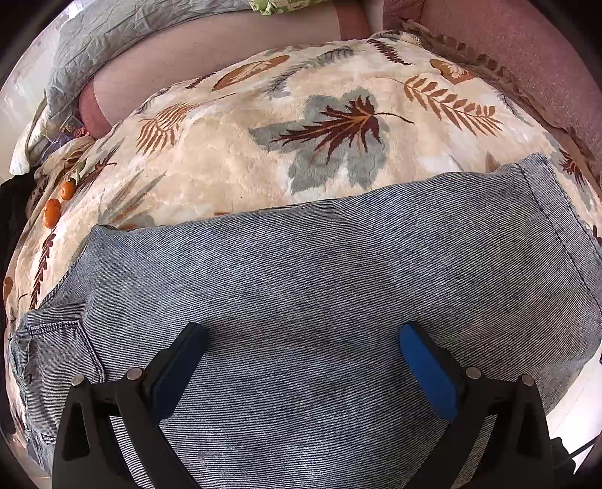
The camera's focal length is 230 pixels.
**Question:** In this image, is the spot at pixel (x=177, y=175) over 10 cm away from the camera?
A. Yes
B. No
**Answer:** A

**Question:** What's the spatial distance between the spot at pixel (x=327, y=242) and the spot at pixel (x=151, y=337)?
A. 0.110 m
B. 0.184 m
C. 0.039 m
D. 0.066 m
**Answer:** A

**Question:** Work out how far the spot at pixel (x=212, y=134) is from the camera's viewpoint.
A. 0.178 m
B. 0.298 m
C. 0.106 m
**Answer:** A

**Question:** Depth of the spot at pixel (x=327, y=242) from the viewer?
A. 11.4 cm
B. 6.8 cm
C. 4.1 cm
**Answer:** A

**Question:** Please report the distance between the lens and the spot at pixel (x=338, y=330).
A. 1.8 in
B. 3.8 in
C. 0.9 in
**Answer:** B

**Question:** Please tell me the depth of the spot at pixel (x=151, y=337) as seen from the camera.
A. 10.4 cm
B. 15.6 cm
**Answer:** A

